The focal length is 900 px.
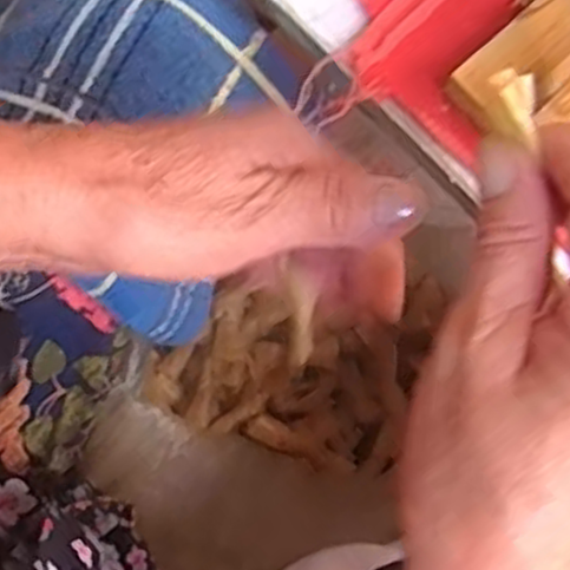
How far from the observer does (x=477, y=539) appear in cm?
21.6

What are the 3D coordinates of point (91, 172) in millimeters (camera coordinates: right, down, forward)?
(-55, -32, 256)

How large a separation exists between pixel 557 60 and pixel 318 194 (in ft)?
0.459

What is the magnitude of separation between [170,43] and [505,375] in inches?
9.23

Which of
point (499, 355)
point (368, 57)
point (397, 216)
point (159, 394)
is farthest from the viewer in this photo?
point (159, 394)

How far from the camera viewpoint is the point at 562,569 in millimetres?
219

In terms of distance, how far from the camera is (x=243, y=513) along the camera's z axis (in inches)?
21.62

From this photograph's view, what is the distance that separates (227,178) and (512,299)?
90 millimetres

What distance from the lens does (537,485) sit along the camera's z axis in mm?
210

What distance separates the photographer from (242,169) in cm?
26.7

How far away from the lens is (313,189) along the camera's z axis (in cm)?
27.6

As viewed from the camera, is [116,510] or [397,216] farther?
[116,510]

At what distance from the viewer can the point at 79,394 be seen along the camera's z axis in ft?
1.482

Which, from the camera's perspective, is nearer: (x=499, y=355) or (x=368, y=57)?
(x=499, y=355)

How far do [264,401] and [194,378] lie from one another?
0.048 m

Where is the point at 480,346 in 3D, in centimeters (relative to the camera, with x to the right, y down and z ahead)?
(4.8, 1.5, 22.0)

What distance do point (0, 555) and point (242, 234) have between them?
12.4 centimetres

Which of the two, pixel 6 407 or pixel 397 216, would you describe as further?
pixel 6 407

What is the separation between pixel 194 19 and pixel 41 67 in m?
0.069

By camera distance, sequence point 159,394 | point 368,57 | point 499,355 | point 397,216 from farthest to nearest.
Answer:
point 159,394, point 368,57, point 397,216, point 499,355

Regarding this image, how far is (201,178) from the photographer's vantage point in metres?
0.262

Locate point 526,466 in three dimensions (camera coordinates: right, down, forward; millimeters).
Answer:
(56, 42, 210)

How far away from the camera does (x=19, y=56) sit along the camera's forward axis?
0.383 m
